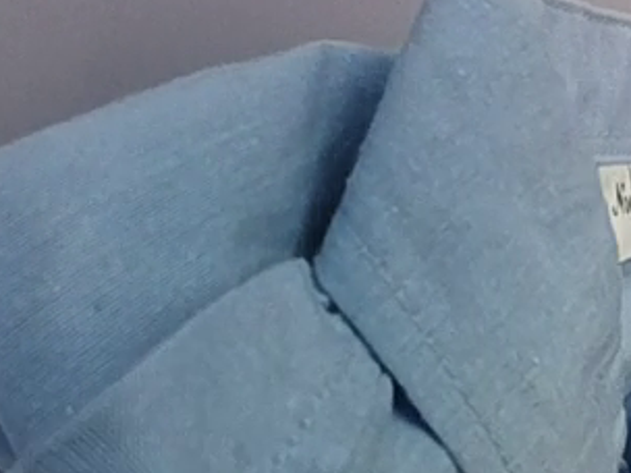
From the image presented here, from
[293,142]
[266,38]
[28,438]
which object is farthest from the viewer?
[266,38]

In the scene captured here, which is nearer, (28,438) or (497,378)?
(28,438)

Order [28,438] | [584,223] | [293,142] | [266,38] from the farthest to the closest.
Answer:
[266,38], [584,223], [293,142], [28,438]

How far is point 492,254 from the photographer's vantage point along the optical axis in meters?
0.109

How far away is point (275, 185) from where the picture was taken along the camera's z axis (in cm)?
9.8

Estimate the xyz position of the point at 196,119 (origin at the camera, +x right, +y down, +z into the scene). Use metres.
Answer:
(-0.016, -0.016, 0.092)

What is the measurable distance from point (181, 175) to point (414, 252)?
0.116 ft

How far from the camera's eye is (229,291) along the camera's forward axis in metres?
0.089

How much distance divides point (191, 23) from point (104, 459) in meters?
0.187

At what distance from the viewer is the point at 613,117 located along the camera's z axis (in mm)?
136

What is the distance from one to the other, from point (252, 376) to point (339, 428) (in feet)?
0.050

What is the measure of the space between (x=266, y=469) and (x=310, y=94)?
0.174 ft

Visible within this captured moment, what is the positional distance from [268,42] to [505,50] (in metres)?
0.147

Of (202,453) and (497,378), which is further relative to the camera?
(497,378)

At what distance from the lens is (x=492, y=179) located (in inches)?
4.35

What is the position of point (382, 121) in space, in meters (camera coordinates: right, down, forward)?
(0.010, -0.017, 0.102)

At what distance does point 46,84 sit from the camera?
22.0 centimetres

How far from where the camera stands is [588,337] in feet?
0.384

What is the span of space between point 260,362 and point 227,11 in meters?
0.173

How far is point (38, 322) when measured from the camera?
0.260 ft

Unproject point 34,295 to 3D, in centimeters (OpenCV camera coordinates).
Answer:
(-3.4, 0.6, 7.9)

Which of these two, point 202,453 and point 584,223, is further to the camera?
point 584,223

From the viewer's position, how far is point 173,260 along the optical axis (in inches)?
3.52
